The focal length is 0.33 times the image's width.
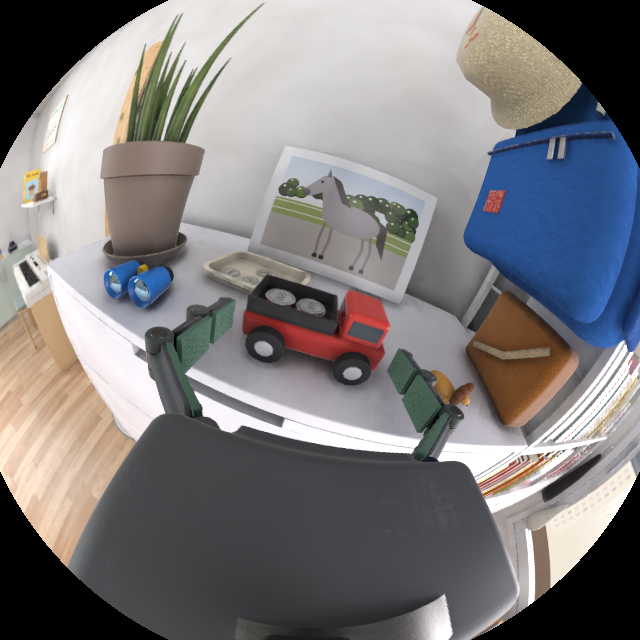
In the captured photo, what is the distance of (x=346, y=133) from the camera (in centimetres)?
31.9

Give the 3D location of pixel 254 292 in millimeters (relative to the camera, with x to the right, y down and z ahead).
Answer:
(-52, -22, 163)

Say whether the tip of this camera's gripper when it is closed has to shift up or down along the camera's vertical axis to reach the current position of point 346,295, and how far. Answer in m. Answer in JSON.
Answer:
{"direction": "up", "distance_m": 0.037}

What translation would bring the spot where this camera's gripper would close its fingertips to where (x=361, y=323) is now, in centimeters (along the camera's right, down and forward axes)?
(3.5, -1.2, -0.9)

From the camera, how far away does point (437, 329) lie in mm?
349

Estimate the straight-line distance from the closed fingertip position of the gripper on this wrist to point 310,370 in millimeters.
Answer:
32

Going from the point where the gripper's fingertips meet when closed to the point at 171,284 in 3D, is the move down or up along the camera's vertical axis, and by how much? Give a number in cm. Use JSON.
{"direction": "up", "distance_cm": 5.9}

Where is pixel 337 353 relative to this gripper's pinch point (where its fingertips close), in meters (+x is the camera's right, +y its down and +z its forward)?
(0.018, 0.013, 0.006)

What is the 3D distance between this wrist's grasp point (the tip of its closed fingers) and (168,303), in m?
0.17

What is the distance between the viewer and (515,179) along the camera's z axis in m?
0.12

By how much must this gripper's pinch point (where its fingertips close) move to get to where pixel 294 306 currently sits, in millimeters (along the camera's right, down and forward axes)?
(-19, -26, 14)

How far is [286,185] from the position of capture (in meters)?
0.33

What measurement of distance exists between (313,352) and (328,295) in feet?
0.19

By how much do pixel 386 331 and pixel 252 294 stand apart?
109 mm

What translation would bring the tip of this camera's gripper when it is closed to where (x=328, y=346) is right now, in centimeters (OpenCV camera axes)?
(1.0, 0.7, 0.3)

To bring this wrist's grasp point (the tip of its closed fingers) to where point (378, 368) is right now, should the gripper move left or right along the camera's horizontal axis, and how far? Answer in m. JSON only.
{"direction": "right", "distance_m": 0.064}

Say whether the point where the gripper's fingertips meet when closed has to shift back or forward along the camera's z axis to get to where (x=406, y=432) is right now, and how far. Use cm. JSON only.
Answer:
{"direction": "back", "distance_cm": 1.8}

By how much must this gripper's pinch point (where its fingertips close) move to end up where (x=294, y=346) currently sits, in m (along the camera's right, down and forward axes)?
(-0.018, 0.007, 0.005)

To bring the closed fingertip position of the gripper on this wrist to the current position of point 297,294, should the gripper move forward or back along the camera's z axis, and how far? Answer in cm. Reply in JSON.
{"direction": "forward", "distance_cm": 3.3}

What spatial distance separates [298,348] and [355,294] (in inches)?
2.73
